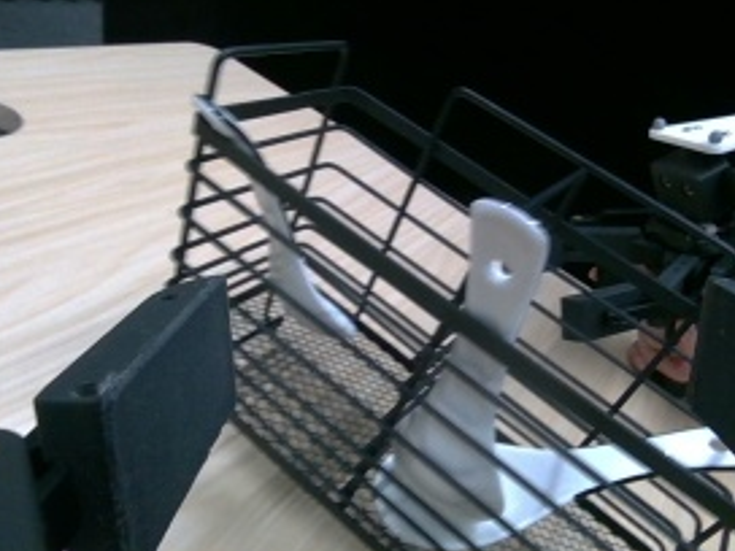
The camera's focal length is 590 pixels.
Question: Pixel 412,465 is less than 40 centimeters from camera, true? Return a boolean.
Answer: true

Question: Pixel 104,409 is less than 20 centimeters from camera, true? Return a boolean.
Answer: true

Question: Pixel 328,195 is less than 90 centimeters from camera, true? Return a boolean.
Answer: true

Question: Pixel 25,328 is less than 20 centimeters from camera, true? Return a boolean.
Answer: false

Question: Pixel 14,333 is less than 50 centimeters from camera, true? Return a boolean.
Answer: true

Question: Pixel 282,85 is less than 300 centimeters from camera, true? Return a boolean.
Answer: true

